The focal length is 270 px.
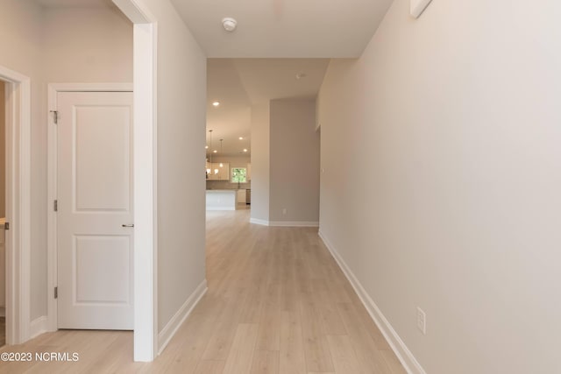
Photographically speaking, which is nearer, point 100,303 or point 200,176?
point 100,303

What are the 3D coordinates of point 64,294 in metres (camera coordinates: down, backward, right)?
(0.87, -2.19, -1.74)

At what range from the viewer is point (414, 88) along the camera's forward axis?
169cm

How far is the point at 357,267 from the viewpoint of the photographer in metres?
2.96

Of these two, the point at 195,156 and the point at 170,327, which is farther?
the point at 195,156

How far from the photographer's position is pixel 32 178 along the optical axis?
210 cm

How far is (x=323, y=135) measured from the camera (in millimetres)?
5473

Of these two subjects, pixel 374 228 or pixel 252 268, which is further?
pixel 252 268

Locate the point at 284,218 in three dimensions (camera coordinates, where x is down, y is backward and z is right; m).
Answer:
(0.84, -7.27, 0.11)

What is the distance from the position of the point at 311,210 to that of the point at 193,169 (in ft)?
16.4

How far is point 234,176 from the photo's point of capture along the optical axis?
1616 centimetres

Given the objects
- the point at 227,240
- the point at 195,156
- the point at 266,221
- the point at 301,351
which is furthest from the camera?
the point at 266,221

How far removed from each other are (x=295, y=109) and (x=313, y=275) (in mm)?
4883

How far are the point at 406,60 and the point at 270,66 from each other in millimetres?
3510

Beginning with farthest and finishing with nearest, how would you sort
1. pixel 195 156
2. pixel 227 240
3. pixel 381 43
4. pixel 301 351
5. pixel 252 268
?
pixel 227 240 → pixel 252 268 → pixel 195 156 → pixel 381 43 → pixel 301 351

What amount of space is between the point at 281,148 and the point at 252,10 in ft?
16.9

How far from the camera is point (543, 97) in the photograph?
33.1 inches

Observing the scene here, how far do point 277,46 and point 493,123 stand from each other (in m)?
2.11

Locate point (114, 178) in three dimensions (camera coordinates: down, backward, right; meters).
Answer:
(-0.07, -2.19, -1.34)

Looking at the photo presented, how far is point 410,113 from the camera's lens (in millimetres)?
1737

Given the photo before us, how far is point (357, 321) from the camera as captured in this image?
2.30 metres

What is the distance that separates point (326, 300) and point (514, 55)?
242cm

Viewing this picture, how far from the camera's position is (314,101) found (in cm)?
713
